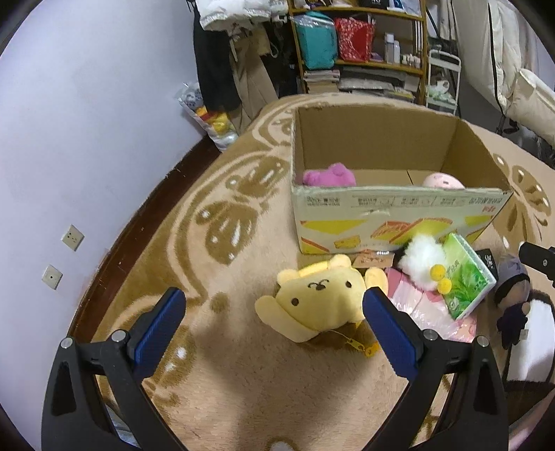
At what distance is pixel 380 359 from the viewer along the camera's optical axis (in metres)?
0.158

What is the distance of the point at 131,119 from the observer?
29.82 inches

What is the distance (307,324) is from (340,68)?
48.90 inches

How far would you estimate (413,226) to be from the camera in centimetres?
18.3

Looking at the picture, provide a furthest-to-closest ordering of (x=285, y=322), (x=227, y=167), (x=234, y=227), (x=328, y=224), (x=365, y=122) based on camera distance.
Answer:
(x=227, y=167), (x=234, y=227), (x=365, y=122), (x=328, y=224), (x=285, y=322)

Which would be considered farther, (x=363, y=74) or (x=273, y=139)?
(x=363, y=74)

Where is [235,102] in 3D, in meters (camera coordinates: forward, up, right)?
(0.994, 0.646, -0.217)

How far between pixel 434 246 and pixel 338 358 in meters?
0.145

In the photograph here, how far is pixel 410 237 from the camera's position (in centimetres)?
19.9

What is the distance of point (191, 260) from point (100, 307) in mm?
918

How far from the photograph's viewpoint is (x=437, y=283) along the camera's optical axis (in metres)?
0.161

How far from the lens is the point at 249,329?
0.653 feet

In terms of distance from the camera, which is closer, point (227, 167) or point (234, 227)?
point (234, 227)

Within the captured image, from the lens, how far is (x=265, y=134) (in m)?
0.444

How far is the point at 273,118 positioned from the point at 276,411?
0.570 m

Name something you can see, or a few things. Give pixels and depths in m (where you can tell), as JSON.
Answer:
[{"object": "pink plush", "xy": [443, 181], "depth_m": 0.205}, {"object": "yellow bear plush", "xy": [318, 300], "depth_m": 0.166}, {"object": "purple-haired doll", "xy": [513, 289]}, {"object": "cardboard box", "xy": [400, 216], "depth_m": 0.172}, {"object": "white fluffy toy", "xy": [423, 262], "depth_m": 0.168}, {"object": "magenta plush", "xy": [329, 175], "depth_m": 0.246}]

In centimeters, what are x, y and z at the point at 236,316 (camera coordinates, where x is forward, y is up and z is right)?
(20.9, -9.4, -4.2)

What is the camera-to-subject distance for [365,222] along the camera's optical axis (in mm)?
184
